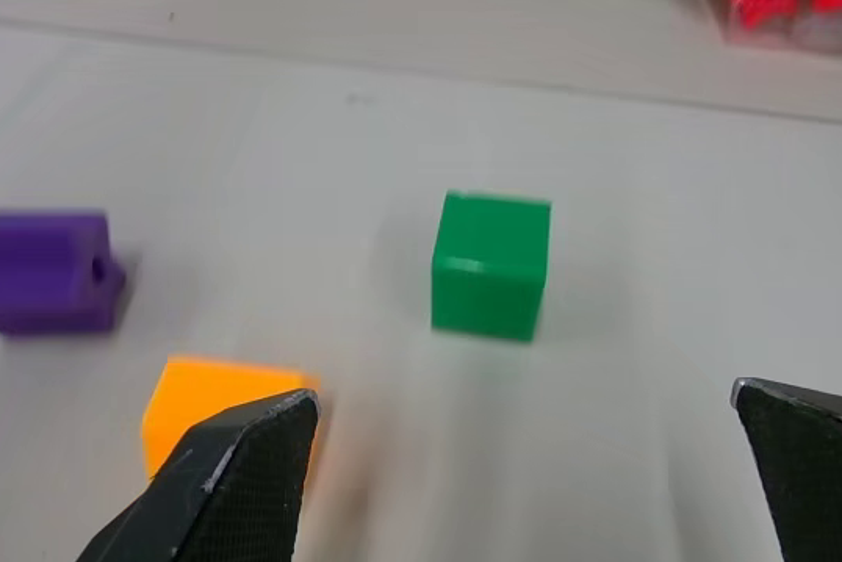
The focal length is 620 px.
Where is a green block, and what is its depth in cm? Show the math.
Position in the image: (490, 254)
Edge pixels: (480, 334), (499, 198)
Size in the image = √((499 − 480)² + (334 − 198)²) = 137 px
Actual size ≈ 3.6 cm
Distance = focal length × actual size ÷ size in the image = 620 × 3.6 ÷ 137 = 16.3 cm
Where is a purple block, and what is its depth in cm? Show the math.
Position in the image: (46, 276)
Edge pixels: (46, 213), (46, 332)
Size in the image = 332 − 213 = 119 px
Actual size ≈ 3.0 cm
Distance = focal length × actual size ÷ size in the image = 620 × 3.0 ÷ 119 = 15.6 cm
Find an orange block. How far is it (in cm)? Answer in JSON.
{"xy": [197, 387], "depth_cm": 12.6}
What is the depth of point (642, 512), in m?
0.140
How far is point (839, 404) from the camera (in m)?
0.079
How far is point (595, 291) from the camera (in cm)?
17.9
